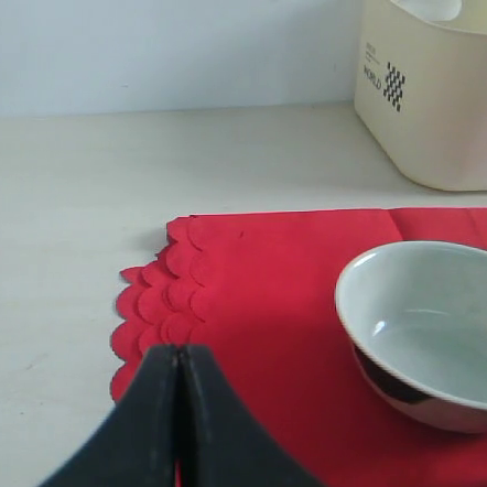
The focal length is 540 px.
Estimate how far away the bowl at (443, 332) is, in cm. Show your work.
Real span ≈ 10.4 cm
Edges: (433, 241), (433, 425)
Span in pixels = 425 − 241 = 184 px
Distance from the camera = focal length × real span ÷ span in pixels = 540 × 10.4 ÷ 184 = 30.5 cm
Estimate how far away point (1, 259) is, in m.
0.431
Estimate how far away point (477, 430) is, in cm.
25.6
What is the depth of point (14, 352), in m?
0.349
